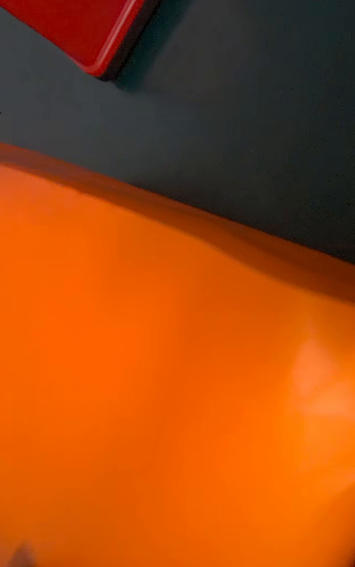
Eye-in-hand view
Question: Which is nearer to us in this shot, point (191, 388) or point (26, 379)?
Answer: point (191, 388)

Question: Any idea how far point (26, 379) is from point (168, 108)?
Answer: 11.7 cm

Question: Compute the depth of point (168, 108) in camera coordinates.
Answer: 15.2 cm

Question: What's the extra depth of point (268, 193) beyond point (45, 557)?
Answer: 5.3 cm

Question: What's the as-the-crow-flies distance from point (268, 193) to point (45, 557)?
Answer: 11.6 cm

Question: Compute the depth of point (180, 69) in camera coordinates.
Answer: 14.8 cm

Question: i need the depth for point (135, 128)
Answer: 16.4 cm

